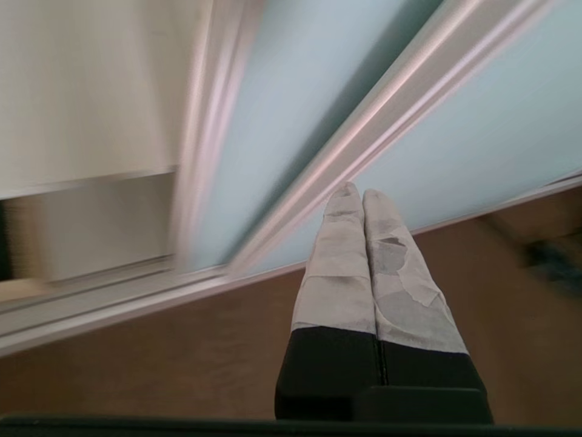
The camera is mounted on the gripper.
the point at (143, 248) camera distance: 83.2 centimeters
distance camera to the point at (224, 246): 65.9 centimeters
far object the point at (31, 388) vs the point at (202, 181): the point at (31, 388)
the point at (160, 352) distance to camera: 85.5 centimeters
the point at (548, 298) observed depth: 127.8 centimeters
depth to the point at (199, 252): 64.9 centimeters
